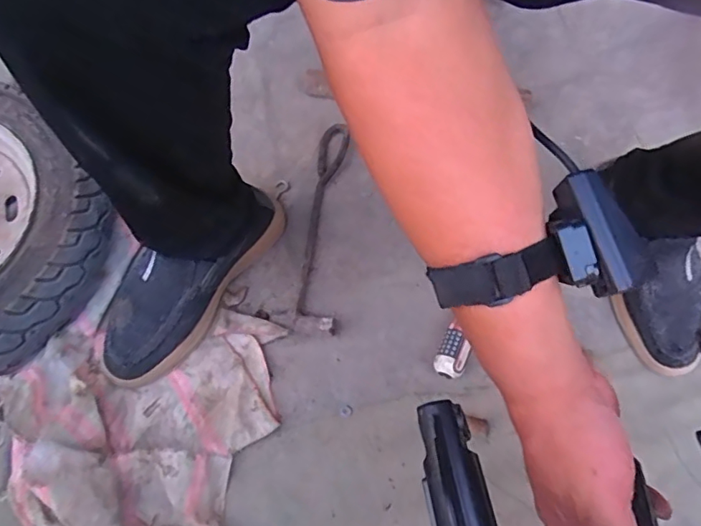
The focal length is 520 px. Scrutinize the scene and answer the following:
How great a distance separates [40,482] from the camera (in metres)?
0.44

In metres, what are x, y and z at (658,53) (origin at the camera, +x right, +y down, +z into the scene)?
(0.468, -0.319, 0.784)

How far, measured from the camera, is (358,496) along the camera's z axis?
53.5 centimetres

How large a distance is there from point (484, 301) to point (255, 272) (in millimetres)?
402

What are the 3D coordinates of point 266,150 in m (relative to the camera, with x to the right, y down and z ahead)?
(-0.115, -0.153, 0.702)

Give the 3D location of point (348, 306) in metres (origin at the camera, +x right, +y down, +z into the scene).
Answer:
(-0.002, 0.051, 0.612)

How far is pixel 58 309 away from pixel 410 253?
1.326 feet

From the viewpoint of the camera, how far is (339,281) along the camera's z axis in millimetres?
625

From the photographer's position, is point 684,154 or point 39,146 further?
point 39,146

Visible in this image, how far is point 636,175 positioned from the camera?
55.4 centimetres

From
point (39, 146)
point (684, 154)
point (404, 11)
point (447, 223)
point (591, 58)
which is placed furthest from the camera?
point (591, 58)

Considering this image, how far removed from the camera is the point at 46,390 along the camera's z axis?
1.732 feet

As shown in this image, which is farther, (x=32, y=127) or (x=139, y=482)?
(x=32, y=127)

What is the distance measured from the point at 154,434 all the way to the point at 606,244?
0.47m

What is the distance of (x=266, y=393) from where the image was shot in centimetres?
56.8

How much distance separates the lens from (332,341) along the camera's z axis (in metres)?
0.60

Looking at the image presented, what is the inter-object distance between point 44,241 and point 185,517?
0.32m

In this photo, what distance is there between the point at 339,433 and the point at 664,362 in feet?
1.23

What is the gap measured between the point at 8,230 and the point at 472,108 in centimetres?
56.4

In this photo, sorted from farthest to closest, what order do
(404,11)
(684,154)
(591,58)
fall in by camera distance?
(591,58), (684,154), (404,11)

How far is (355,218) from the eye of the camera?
658 mm

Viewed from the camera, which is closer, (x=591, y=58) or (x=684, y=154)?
(x=684, y=154)

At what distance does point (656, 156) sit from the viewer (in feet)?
1.78
